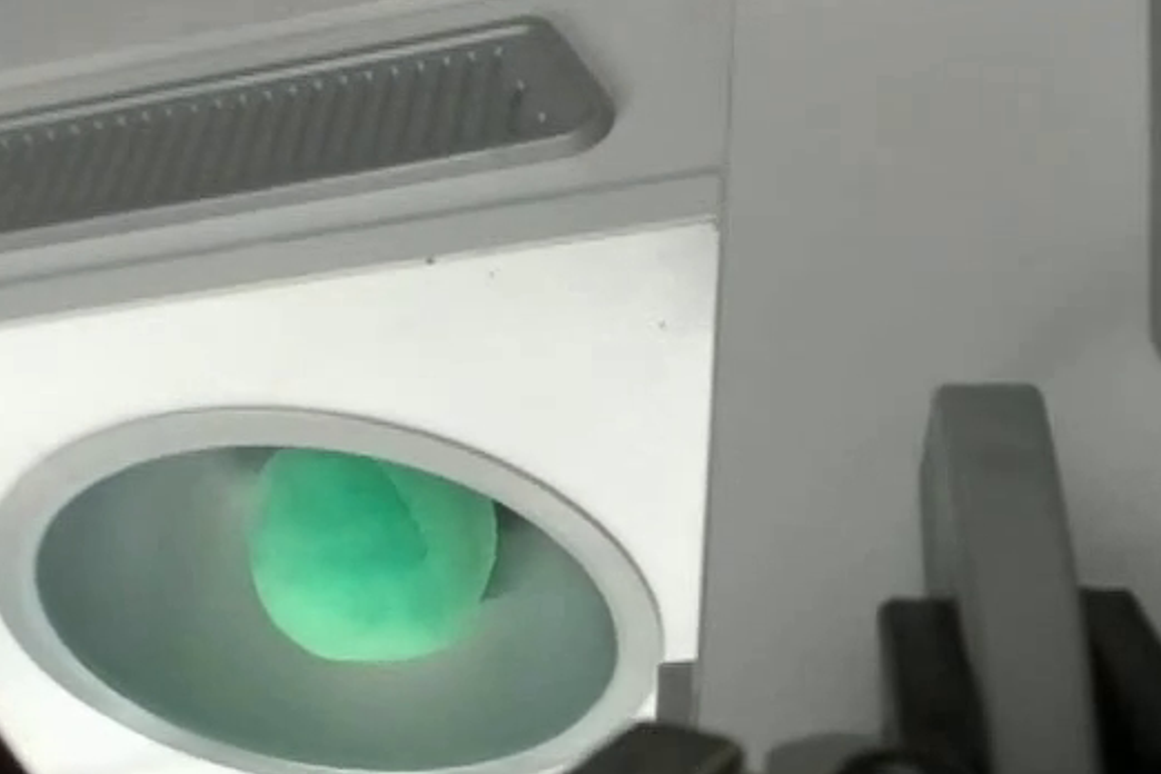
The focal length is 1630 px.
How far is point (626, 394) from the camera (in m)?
0.338
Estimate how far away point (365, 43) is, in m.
0.364
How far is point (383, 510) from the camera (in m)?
0.403
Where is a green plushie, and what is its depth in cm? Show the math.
Pixel: (374, 557)
Edges: (249, 543), (489, 579)
Size in the image = √((489 − 249)² + (579 − 543)²) = 243 px
Real size ≈ 6.1 cm
Depth = focal length × real size / size in the image = 1630 × 6.1 / 243 = 40.9 cm
